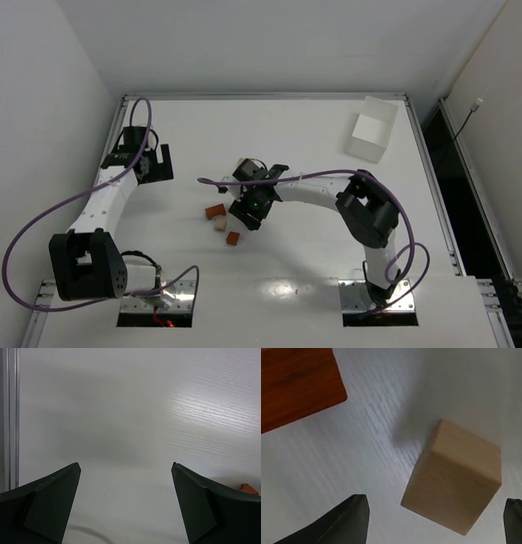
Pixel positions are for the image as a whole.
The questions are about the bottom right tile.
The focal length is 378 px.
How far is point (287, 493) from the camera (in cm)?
19.1
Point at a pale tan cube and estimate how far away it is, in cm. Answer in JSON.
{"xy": [453, 476], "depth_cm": 14.0}
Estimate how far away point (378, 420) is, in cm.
16.5
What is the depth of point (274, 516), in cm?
19.9
